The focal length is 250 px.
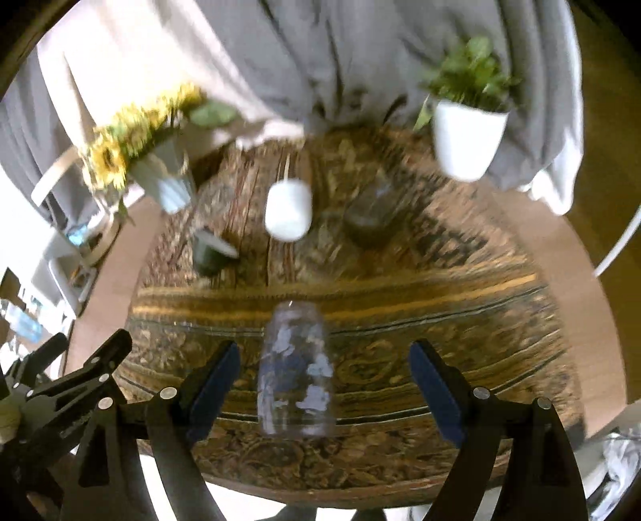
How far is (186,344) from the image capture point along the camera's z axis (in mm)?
284

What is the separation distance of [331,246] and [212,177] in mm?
392

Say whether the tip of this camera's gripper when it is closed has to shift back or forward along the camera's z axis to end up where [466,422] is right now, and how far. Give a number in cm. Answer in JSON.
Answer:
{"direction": "back", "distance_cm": 7.1}

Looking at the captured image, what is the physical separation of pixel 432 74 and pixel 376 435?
46.9cm

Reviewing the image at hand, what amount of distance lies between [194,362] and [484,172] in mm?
583

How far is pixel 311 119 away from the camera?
18.04 inches

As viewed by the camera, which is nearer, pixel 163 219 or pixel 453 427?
pixel 453 427

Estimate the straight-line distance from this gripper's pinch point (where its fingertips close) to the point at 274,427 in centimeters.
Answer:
10.0

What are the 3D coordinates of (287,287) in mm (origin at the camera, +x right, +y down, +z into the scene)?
(-47, 16, 313)

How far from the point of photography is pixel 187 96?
320 mm

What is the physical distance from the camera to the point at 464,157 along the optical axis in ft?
1.147

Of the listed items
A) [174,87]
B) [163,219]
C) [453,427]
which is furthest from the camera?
[163,219]

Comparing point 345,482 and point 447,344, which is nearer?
point 345,482

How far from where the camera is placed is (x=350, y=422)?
21.1 centimetres

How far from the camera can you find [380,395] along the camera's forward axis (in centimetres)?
22.3

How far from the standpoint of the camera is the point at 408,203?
14.51 inches

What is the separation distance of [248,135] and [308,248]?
379 millimetres

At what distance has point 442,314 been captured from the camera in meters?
0.260

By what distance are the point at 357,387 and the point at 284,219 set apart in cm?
22.5

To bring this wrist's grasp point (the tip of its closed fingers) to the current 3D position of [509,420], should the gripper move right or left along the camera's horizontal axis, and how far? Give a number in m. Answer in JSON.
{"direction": "right", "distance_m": 0.060}

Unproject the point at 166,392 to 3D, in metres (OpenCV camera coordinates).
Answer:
(-0.056, 0.042, 0.067)

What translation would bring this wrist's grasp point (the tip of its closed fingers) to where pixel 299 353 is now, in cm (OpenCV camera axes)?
(-2.1, 2.9, 6.6)

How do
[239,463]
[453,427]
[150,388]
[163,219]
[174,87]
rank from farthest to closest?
[163,219] → [174,87] → [150,388] → [239,463] → [453,427]

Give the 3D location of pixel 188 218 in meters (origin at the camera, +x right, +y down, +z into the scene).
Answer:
(-0.281, -0.116, 0.444)

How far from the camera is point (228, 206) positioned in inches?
17.14

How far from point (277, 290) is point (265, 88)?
0.464 m

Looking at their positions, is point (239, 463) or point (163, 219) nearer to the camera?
point (239, 463)
